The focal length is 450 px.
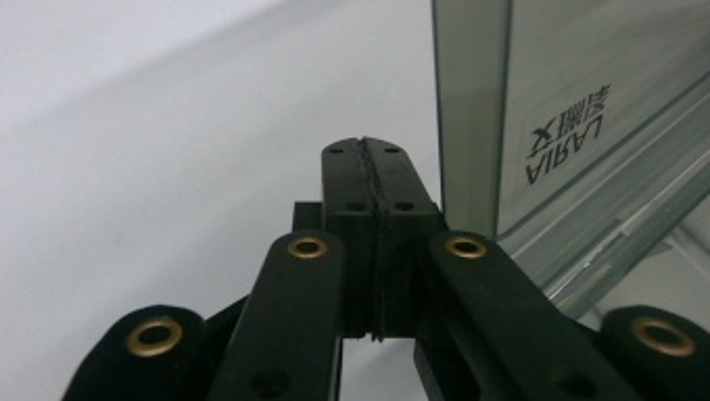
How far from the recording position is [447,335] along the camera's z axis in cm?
7.4

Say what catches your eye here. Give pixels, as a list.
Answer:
- lid [619, 72]

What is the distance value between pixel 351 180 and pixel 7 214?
4.52 inches

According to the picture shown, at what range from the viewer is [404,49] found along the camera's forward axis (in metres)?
0.181

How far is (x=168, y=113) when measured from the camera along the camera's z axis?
155 mm

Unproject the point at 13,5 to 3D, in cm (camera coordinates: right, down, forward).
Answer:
(-13.5, -7.7, 16.8)

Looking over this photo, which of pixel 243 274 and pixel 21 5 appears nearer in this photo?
pixel 243 274

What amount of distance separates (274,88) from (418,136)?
0.182 feet

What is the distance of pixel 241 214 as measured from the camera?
14.3 centimetres

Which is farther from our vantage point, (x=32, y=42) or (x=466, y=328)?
(x=32, y=42)

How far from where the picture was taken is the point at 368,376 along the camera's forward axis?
0.128m

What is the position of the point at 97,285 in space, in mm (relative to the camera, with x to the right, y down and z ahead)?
(-76, 25, 129)

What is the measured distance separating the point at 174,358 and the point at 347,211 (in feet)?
0.132

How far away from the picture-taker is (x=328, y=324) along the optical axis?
2.38 inches

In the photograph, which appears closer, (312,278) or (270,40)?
(312,278)

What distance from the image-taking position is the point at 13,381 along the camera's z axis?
0.116 metres

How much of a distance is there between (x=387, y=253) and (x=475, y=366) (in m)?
0.029

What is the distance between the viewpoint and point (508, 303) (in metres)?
0.065
